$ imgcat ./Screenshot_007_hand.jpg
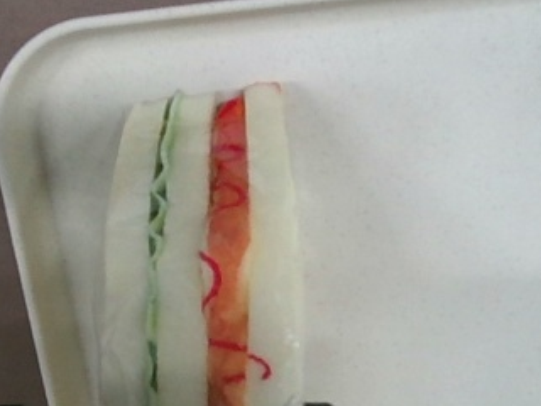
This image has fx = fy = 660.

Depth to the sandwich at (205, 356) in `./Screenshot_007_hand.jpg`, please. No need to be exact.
Roughly 147mm

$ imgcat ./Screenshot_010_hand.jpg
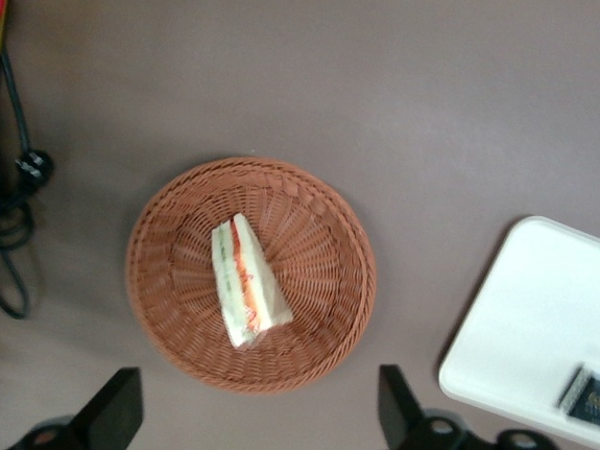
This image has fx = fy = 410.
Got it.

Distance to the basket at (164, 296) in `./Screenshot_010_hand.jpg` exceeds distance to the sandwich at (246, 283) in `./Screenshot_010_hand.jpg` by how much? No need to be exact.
Roughly 82mm

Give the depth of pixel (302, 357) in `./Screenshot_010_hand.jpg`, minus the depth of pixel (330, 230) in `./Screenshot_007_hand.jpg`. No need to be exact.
305mm

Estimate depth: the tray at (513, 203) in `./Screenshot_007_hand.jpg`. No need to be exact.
Roughly 213mm

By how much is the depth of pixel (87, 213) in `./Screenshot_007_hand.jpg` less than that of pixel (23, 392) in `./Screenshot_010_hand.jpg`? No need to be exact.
370mm

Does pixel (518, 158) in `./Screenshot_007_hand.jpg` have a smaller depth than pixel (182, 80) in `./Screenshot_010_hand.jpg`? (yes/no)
Yes

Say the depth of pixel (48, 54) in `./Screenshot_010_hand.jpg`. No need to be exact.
Roughly 485mm

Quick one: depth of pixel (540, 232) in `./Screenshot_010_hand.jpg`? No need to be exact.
Roughly 499mm

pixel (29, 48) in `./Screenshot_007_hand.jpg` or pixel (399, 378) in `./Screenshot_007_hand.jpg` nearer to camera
Pixel (29, 48) in `./Screenshot_007_hand.jpg`

